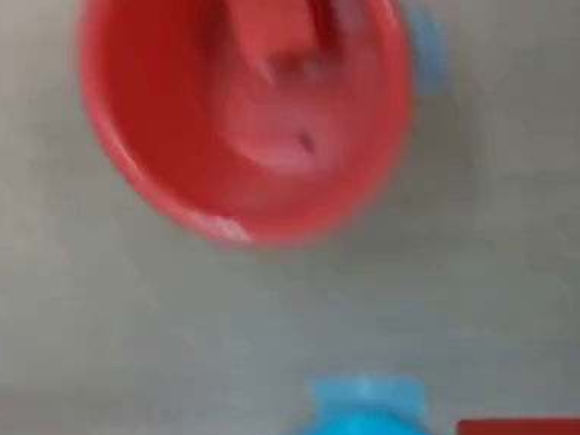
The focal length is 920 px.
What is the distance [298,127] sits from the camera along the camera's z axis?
331 mm

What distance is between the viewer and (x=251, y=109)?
1.088 ft

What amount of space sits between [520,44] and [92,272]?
185 mm

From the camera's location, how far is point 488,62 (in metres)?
0.315

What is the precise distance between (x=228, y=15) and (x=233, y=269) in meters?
0.096

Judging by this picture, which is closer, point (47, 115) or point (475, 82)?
point (475, 82)

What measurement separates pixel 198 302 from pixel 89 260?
46mm

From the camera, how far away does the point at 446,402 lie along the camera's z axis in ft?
1.153

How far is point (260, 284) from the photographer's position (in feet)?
1.170

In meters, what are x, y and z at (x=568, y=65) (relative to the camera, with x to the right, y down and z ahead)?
(0.094, -0.051, 0.309)

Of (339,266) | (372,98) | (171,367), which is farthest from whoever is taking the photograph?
(171,367)

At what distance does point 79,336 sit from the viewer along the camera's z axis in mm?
381

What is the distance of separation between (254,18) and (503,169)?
0.334 feet

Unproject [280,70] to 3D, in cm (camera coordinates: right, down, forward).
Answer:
(-0.3, -5.2, 32.7)

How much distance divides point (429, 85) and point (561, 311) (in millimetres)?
96

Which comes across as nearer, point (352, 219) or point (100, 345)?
point (352, 219)

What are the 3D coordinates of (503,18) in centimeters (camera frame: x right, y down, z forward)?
(7.2, -6.7, 31.0)

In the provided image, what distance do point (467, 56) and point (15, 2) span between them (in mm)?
165

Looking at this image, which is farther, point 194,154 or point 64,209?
point 64,209

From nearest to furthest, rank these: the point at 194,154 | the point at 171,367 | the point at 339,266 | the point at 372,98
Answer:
the point at 194,154 → the point at 372,98 → the point at 339,266 → the point at 171,367

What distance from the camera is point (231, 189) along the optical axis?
29.5cm

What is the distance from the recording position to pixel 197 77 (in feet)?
1.057

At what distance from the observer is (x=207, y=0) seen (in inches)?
12.54
